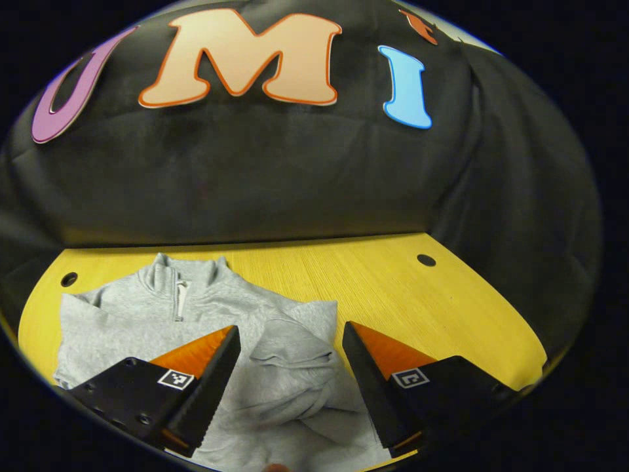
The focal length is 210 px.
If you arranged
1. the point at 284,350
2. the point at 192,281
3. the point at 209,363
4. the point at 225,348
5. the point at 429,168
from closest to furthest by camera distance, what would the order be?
the point at 209,363, the point at 225,348, the point at 284,350, the point at 192,281, the point at 429,168

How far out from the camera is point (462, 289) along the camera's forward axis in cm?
38.8

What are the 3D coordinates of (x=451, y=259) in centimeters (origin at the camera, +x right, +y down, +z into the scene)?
(38.7, 7.3, 49.5)

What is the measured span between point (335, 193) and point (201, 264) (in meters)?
0.302

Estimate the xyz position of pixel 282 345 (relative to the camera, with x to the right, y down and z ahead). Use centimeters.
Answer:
(-3.4, 14.8, 21.7)

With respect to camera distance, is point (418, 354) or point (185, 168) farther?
point (185, 168)

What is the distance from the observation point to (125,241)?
0.313 m

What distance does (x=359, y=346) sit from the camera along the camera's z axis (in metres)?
0.110

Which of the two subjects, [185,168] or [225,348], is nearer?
[225,348]

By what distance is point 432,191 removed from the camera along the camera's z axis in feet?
1.681

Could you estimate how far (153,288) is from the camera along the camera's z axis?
0.783 feet

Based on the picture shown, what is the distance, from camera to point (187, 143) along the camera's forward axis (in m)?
0.287

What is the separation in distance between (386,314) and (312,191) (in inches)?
11.31

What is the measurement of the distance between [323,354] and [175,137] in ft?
1.452

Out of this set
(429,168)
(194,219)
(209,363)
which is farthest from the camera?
(429,168)

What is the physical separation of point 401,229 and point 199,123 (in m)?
0.557

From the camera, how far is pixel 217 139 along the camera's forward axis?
0.999 feet

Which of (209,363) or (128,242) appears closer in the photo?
(209,363)

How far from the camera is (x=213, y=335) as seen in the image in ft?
0.378

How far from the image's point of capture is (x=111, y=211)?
0.263 m

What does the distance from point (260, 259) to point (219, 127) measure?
293mm

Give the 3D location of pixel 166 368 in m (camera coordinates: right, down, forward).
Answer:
(-0.066, 0.071, 0.060)

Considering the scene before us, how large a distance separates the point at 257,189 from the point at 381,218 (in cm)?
30.7
